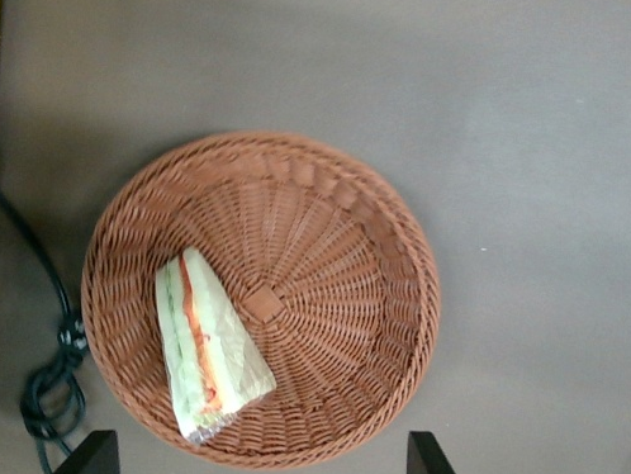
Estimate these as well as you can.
Input: Estimate depth: the wrapped sandwich @ <205, 345>. [centimeters] Use a full sentence.
Output: From where the picture was taken, the wrapped sandwich @ <205, 345> is about 37.2 cm away.
Input: Estimate how far the wrapped sandwich @ <205, 345> sits to the left or right of the gripper tips. [centimeters] Use a full sentence.
Output: The side offset from the fingertips to the wrapped sandwich @ <205, 345> works out to 6.1 cm left.
